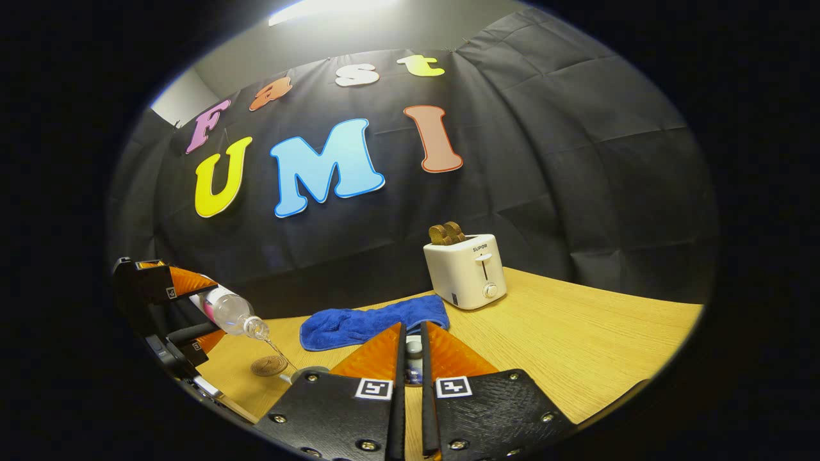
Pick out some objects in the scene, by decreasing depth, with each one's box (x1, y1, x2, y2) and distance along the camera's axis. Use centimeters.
- blue letter M: [270, 118, 385, 218], 63.9 cm
- blue towel: [300, 295, 449, 351], 41.4 cm
- white toaster: [423, 234, 507, 310], 40.7 cm

